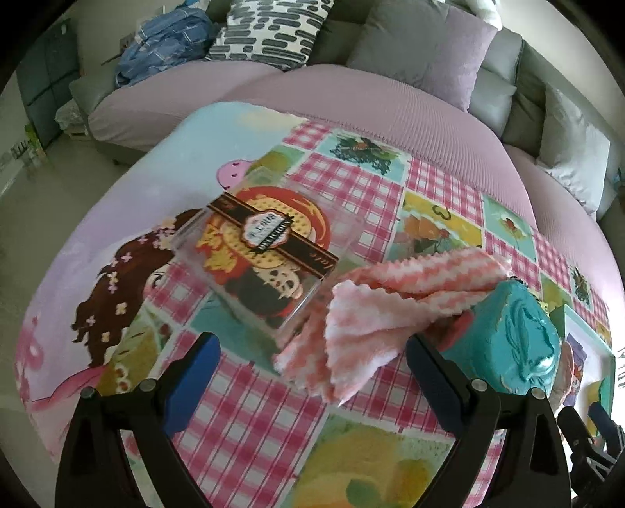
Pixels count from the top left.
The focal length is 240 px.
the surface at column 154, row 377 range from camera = 5.5 inches.
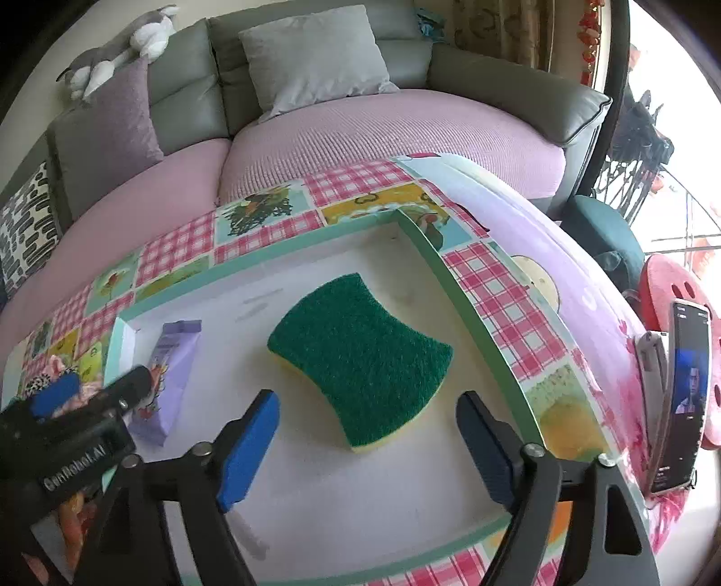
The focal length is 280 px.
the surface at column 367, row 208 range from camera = 10.7 inches.
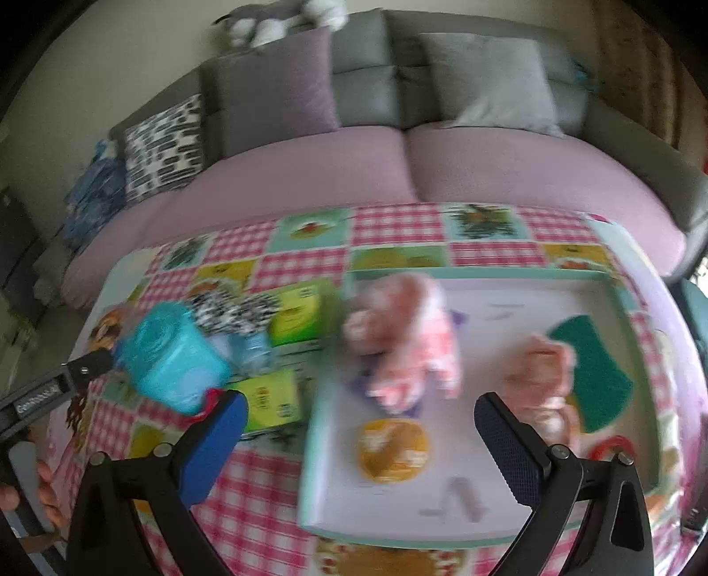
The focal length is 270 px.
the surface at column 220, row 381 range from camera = 9.2 inches.
